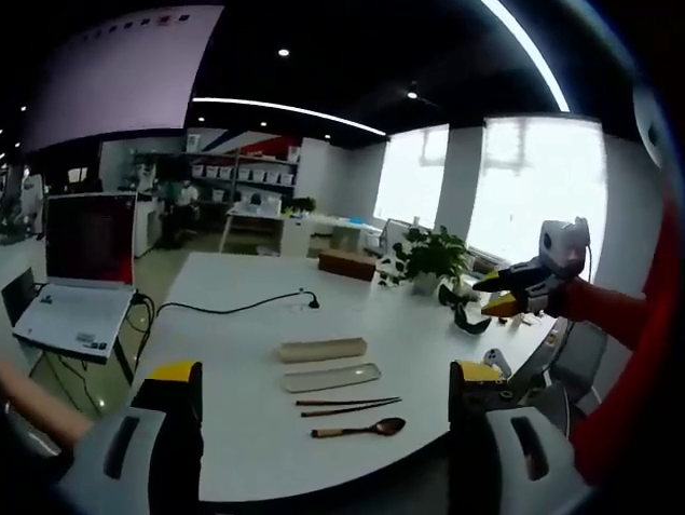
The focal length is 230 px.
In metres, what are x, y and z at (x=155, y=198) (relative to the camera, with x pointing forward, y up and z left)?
(3.139, 1.146, 3.522)

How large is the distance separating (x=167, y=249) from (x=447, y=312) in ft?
13.759

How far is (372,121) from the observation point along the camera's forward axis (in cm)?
441.0

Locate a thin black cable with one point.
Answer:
(230, 309)

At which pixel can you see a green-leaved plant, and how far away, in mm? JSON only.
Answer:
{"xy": [436, 258], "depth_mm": 1094}

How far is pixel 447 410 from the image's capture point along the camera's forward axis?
400 millimetres

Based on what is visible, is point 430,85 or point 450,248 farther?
point 430,85

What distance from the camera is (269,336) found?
584 millimetres

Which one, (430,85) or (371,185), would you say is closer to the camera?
(430,85)

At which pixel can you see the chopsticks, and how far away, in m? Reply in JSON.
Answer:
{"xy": [336, 403], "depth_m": 0.404}

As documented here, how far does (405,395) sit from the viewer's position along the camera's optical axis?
0.447 m

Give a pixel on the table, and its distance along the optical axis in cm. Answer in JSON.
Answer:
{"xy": [246, 290], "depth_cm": 80.9}

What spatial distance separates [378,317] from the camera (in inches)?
32.22

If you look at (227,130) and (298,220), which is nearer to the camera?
(298,220)

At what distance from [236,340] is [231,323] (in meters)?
0.086

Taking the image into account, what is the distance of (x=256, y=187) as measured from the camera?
17.269 ft

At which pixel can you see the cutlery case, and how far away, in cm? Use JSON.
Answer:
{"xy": [322, 349], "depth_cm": 56.1}

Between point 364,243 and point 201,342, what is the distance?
128.61 inches

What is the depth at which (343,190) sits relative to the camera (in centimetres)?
619.3

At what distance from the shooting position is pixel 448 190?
10.128ft

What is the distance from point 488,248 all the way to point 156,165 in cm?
562.3

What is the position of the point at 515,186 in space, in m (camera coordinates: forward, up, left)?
(2.130, 0.887, -2.150)
